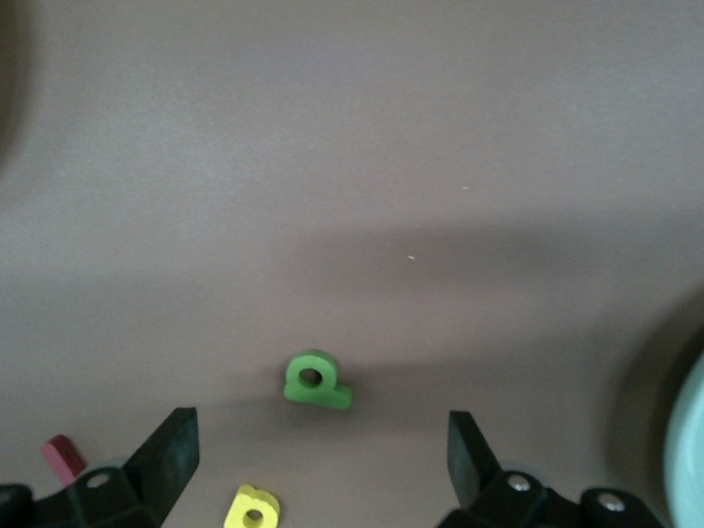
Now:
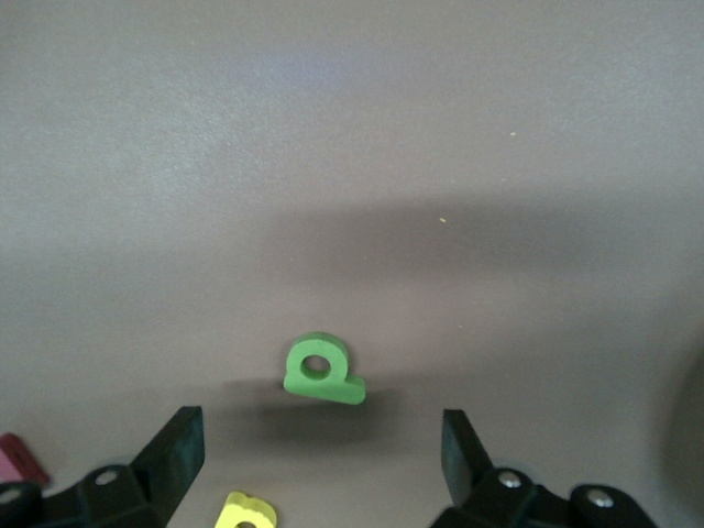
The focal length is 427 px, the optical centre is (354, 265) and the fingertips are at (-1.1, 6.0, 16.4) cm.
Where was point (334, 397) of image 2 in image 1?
[325, 403]
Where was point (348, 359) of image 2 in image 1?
[337, 371]
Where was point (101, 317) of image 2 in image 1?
[135, 338]
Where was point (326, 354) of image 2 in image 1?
[318, 368]
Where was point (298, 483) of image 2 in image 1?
[298, 476]
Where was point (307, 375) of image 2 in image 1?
[303, 385]
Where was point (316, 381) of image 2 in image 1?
[310, 389]
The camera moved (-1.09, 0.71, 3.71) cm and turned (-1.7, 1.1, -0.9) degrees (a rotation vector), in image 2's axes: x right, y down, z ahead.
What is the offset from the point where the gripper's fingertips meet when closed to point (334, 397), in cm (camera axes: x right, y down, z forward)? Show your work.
Match in image 1: (325, 403)
Lens distortion: small
Corrected for the turn = (325, 403) rotated by (1.7, -1.1, 0.9) degrees = (315, 389)
Shift in x = 315 - 334 = -19 px
Pixels from centre = 315 - 354 = -39 px
Depth = (focal length * move right - pixels from centre * move ahead) / shift = (427 * (-1.09) - (-39) * 3.71) / (-19) = (-465.43 - (-144.69)) / (-19) = -320.74 / (-19) = 16.9 cm
Right of the camera = (x - centre x) * depth / focal length = (334 - 354) * 16.9 / 427 = -0.8 cm
Down from the camera = (y - centre y) * depth / focal length = (397 - 265) * 16.9 / 427 = 5.2 cm
Offset = (right, down, depth) - fingertips = (-0.8, 5.2, 16.9) - (-1.1, 6.0, 16.4) = (0.3, -0.8, 0.5) cm
Between the fingers? maybe
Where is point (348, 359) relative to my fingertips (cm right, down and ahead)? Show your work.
Match in image 1: (337, 371)
Lens distortion: small
Corrected for the turn = (337, 371) rotated by (1.7, -1.1, 0.9) degrees = (327, 357)
Shift in x = 327 - 348 = -21 px
Pixels from centre = 327 - 354 = -27 px
Depth = (focal length * move right - pixels from centre * move ahead) / shift = (427 * (-1.09) - (-27) * 3.71) / (-21) = (-465.43 - (-100.17)) / (-21) = -365.26 / (-21) = 17.4 cm
Right of the camera = (x - centre x) * depth / focal length = (348 - 354) * 17.4 / 427 = -0.2 cm
Down from the camera = (y - centre y) * depth / focal length = (359 - 265) * 17.4 / 427 = 3.8 cm
Offset = (right, down, depth) - fingertips = (-0.2, 3.8, 17.4) - (-1.1, 6.0, 16.4) = (0.9, -2.2, 1.0) cm
Between the fingers? no
